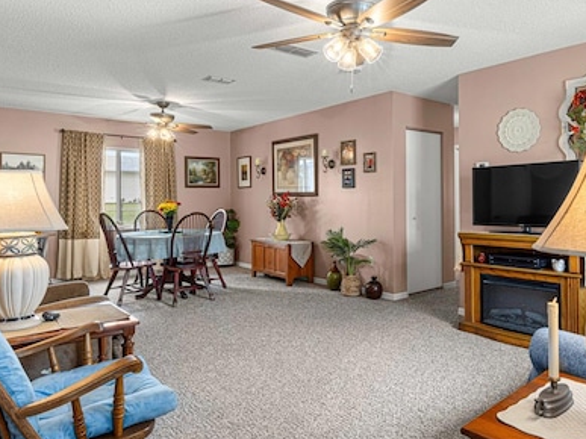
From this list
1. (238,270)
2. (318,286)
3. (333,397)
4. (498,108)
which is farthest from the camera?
(238,270)

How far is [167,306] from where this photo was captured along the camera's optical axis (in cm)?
511

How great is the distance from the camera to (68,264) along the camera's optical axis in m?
6.80

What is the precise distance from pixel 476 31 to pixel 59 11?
2.97 metres

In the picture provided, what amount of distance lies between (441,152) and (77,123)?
5412 millimetres

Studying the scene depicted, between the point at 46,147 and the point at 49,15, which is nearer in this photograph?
the point at 49,15

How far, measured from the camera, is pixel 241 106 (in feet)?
20.0

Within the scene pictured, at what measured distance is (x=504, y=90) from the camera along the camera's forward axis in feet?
12.7

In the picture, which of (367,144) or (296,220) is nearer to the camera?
(367,144)

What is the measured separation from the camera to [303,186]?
658 cm

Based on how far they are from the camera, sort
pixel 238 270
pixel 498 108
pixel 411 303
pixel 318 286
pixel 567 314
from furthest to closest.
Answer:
pixel 238 270
pixel 318 286
pixel 411 303
pixel 498 108
pixel 567 314

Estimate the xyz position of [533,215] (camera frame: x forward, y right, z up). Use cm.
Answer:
(352, 205, 3)

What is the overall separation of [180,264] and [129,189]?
2582 mm

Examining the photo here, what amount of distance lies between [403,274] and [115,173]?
4905 millimetres

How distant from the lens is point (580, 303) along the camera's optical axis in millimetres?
3140

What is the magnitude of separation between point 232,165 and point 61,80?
380cm

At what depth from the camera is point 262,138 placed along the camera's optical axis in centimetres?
747

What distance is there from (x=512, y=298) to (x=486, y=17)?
229 cm

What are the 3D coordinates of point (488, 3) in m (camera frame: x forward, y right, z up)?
(2.67, 1.29, 1.42)

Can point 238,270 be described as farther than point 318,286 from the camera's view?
Yes

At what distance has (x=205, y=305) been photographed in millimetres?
5108

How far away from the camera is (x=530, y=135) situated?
3696 millimetres

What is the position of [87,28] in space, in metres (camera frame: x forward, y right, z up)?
(3.32, -1.51, 1.43)
